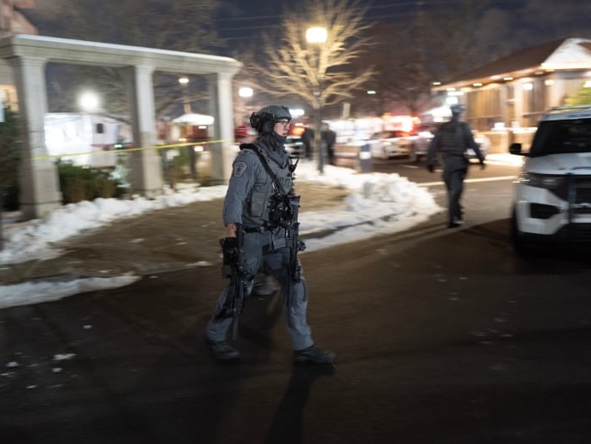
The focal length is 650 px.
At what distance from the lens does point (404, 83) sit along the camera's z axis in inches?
2159

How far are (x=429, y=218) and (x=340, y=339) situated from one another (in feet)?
22.2

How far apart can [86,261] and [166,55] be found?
7.95 metres

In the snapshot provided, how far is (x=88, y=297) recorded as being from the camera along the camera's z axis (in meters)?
7.17

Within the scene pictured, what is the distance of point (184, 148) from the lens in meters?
16.7

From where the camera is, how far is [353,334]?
5543 mm

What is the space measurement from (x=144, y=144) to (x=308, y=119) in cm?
3096

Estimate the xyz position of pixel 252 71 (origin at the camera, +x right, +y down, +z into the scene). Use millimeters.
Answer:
(-2635, -9122, 39533)

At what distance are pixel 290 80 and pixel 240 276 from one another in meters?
31.8

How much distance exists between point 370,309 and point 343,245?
334 cm

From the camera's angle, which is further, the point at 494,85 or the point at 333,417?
the point at 494,85

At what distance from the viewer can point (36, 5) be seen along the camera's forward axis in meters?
34.6

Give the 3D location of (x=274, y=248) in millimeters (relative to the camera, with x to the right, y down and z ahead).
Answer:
(-155, 189, 4754)

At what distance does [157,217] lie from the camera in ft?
40.1

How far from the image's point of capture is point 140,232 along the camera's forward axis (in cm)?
1071

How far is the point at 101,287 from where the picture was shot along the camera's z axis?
7.61 metres

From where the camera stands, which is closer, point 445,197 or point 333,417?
point 333,417

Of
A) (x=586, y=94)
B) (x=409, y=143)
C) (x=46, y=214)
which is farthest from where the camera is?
(x=409, y=143)

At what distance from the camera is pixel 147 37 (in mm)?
29598

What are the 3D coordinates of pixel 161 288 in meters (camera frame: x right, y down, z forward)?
(-1.54, 0.76, 7.48)

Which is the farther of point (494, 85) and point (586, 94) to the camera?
point (494, 85)

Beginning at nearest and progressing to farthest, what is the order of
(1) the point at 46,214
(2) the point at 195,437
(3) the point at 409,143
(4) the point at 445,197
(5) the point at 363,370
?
(2) the point at 195,437 → (5) the point at 363,370 → (1) the point at 46,214 → (4) the point at 445,197 → (3) the point at 409,143

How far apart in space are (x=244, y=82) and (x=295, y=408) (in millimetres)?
36266
